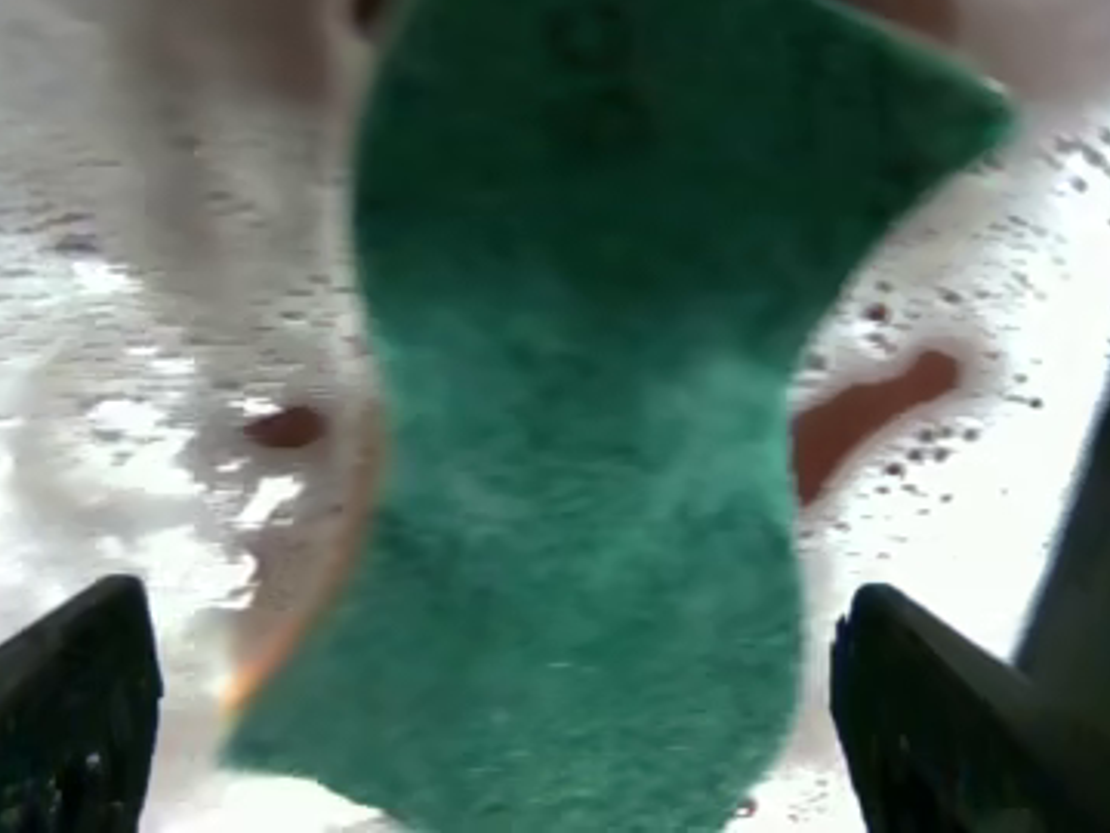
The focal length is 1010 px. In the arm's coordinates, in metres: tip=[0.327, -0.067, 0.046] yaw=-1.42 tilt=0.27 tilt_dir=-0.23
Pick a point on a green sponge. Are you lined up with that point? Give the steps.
Green sponge: pixel (584, 343)
Going straight down, the gripper lands at: (466, 513)
Gap right in the picture ≈ 0.013 m
Gap up in the picture ≈ 0.021 m
Picture right, in the arm's axes = (cos(yaw), sin(yaw)) = (cos(-1.42), sin(-1.42)) = (0.150, -0.989)
Picture up, in the arm's axes = (-sin(yaw), cos(yaw)) = (0.989, 0.150)
Move = gap right × picture right + gap up × picture up = 0.013 × (0.150, -0.989) + 0.021 × (0.989, 0.150) = (0.023, -0.010) m
Target = tip + move = (0.327, -0.067) + (0.023, -0.010) = (0.350, -0.077) m
Length of the move = √(0.023² + (-0.010)²) = 0.025 m
Lined up (within 0.02 m)? 0.025 ≥ 0.02, so no
